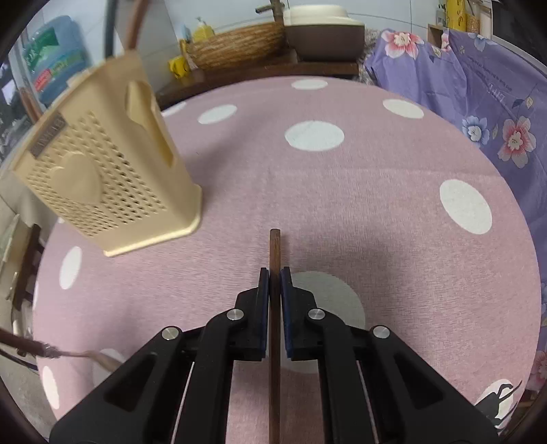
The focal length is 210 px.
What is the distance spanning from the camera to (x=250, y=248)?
0.518 ft

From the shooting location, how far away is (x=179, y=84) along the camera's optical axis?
614 mm

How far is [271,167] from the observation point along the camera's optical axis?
20.8cm

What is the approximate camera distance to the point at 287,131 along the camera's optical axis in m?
0.244

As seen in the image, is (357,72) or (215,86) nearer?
(357,72)

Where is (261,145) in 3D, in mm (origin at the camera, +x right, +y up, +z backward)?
(-15, 87, -234)

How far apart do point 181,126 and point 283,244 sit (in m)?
0.307

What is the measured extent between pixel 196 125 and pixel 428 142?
0.349m

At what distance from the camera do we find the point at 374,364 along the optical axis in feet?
0.179

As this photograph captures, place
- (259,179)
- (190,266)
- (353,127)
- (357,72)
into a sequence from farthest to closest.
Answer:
1. (357,72)
2. (353,127)
3. (259,179)
4. (190,266)

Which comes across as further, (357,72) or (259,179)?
(357,72)

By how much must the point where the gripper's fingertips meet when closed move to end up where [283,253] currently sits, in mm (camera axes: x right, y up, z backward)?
(5, 13, -21)

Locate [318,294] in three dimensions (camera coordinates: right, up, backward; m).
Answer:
(0.029, -0.048, -0.129)

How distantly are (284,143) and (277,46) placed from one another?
57.7cm

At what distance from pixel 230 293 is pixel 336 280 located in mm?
73

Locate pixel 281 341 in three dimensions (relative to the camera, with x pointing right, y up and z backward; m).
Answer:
(0.004, -0.073, -0.111)

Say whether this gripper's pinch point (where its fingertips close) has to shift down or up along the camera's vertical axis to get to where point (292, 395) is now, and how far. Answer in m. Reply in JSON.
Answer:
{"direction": "down", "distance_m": 0.068}

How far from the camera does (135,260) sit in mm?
171

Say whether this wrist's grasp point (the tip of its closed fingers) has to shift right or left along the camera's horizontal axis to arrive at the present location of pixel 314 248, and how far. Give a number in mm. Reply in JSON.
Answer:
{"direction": "right", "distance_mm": 28}

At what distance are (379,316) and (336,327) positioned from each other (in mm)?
64

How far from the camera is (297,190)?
0.184 meters

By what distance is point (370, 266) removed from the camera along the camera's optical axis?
13.2 centimetres

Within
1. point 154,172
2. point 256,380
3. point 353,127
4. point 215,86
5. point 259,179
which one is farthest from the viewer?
point 215,86

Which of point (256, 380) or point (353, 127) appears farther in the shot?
point (353, 127)

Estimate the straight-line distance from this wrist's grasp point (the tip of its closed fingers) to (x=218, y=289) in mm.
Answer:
45

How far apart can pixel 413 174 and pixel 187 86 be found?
69.4 centimetres

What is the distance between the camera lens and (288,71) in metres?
0.492
